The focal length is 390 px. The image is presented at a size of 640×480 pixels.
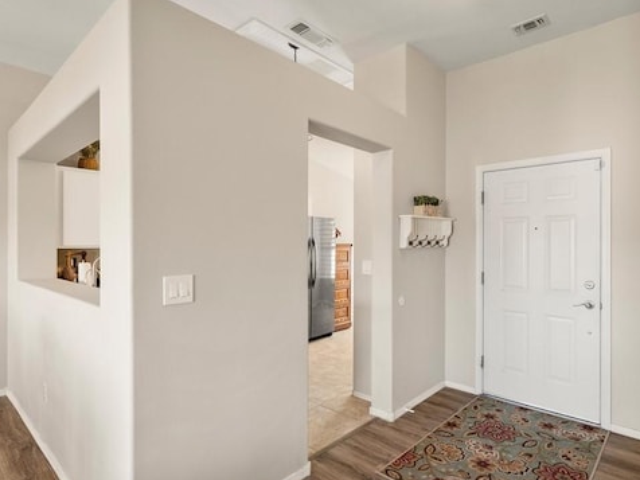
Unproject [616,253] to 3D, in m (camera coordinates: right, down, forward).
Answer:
(2.26, 0.10, 2.70)

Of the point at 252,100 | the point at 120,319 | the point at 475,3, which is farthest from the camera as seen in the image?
the point at 475,3

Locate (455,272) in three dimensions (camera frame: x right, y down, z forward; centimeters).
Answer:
(133, 32, 365)

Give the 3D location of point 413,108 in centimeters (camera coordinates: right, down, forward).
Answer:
(83, -116, 333)

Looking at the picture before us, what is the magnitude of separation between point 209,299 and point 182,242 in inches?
12.1

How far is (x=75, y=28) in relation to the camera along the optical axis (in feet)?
10.5

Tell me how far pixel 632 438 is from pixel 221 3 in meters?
4.27

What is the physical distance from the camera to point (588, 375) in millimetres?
2820

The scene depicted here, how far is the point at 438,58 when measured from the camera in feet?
11.3

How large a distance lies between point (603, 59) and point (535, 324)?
2188mm

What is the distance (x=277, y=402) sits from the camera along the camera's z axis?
224 centimetres

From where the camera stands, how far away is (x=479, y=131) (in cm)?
349

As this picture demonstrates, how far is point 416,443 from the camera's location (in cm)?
270

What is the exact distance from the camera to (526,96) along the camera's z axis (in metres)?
3.18

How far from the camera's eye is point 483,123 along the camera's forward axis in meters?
3.46

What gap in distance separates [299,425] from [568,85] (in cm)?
327

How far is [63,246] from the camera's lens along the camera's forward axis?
395 cm

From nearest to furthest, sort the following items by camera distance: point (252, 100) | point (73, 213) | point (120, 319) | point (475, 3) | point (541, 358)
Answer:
point (120, 319) → point (252, 100) → point (475, 3) → point (541, 358) → point (73, 213)

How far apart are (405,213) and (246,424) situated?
2.00m

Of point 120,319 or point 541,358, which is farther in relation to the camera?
point 541,358

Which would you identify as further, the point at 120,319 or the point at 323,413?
the point at 323,413

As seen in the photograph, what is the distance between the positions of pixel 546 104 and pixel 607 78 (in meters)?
0.45

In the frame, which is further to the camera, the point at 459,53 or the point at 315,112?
the point at 459,53
